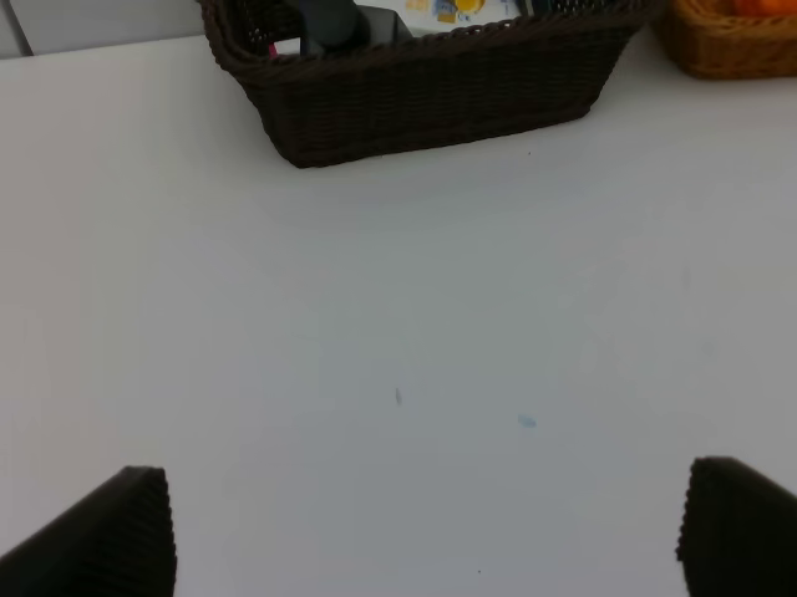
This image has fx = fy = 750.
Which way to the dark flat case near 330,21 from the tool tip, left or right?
left

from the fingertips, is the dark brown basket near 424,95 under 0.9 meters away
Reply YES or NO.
YES

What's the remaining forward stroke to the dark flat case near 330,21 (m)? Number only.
0.396

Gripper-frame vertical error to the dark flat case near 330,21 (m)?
0.052 up

